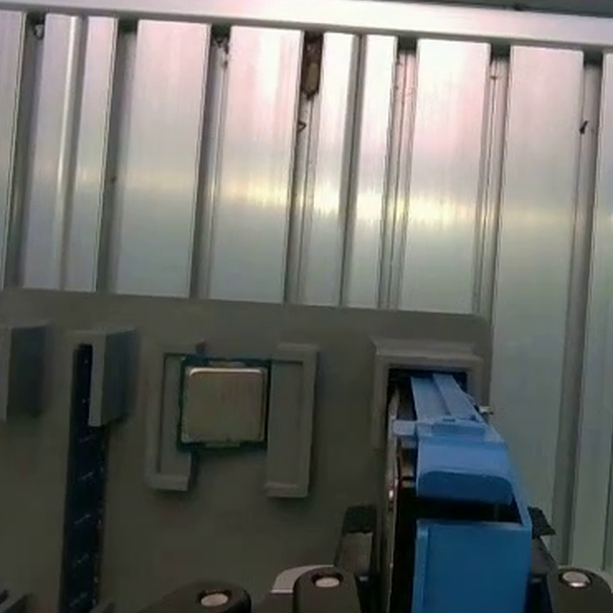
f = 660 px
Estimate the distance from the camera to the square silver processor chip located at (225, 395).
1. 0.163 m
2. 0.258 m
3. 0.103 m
2.

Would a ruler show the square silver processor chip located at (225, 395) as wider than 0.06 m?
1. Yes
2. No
2.

